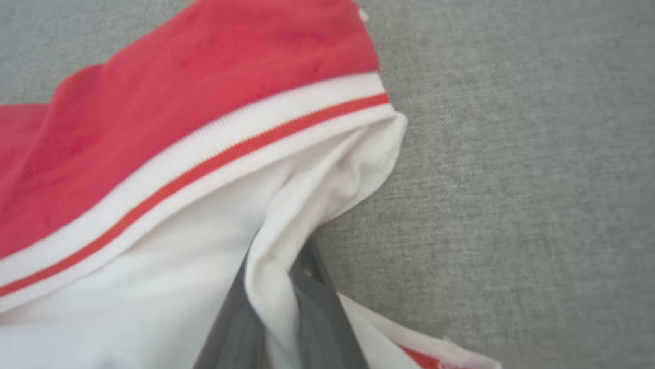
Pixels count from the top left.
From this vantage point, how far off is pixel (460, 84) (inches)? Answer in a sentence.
I'd estimate 4.4 inches.
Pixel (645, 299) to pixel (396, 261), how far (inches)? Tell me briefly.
Estimated: 2.5 inches.
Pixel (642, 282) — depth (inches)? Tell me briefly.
3.3 inches or so.
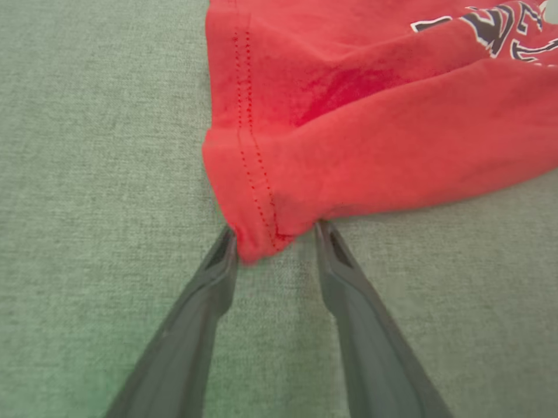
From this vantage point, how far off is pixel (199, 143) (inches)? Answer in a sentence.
I'd estimate 4.9 inches.
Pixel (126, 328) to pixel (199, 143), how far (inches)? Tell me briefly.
Estimated: 3.1 inches.
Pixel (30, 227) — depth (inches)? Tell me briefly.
3.8 inches or so.
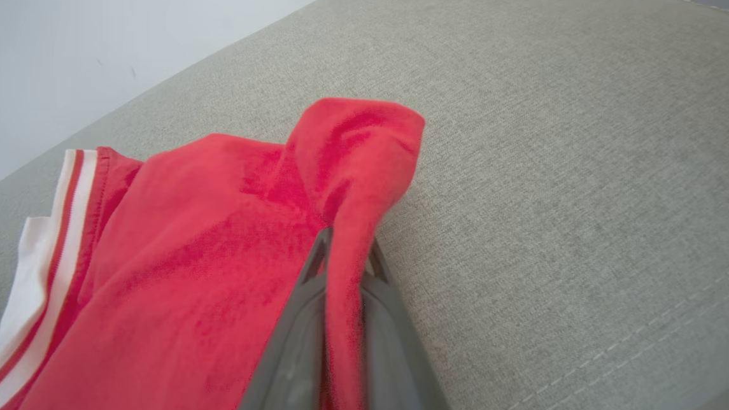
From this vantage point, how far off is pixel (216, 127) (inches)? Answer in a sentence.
I'd estimate 9.2 inches.
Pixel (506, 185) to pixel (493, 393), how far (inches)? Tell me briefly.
Estimated: 3.5 inches.
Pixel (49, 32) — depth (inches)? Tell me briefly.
18.1 inches or so.
